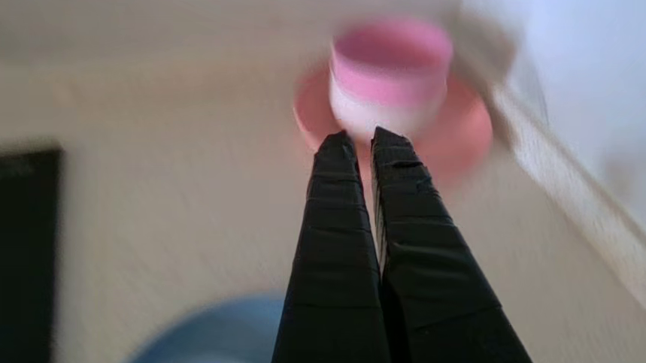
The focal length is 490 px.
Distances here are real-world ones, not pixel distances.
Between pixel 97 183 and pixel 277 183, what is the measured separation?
0.158 m

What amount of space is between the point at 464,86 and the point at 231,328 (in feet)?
1.197

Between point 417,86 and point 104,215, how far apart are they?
286 mm

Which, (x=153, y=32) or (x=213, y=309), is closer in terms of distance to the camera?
(x=213, y=309)

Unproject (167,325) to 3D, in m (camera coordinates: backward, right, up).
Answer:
(-0.341, -0.109, -0.101)

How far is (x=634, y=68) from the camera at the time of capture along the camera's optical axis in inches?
14.91

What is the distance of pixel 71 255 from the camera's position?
373mm

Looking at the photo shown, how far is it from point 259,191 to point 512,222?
0.741 ft

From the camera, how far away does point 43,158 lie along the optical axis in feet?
1.433

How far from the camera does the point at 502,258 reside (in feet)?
1.332

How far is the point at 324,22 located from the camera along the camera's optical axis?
0.546 meters

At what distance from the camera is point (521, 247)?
0.417 meters

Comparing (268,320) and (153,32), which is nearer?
(268,320)

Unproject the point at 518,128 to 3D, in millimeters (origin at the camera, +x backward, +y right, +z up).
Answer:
(-491, 197, 54)

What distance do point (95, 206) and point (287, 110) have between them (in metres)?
0.208

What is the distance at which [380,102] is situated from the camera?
43.6 cm

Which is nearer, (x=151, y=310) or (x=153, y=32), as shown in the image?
(x=151, y=310)

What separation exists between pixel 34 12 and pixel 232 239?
0.304 m

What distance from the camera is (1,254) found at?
14.35 inches

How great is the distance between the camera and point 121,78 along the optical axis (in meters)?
0.508

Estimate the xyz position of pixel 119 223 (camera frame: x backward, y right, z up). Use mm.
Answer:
(-397, -167, -34)
